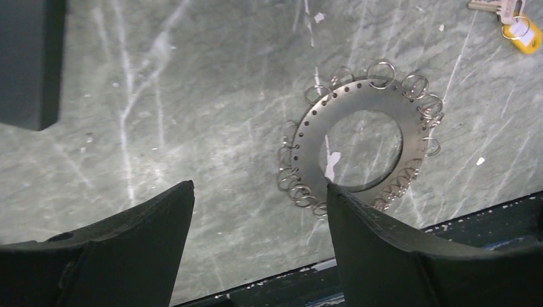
> Which horizontal side of the silver key near (508, 17) does the robot's hand occupy in the photo? Return JSON.
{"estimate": "left"}
> Horizontally in the frame, is the hand to the right or left of the yellow tag near (523, 33)? Return JSON.
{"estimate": "left"}
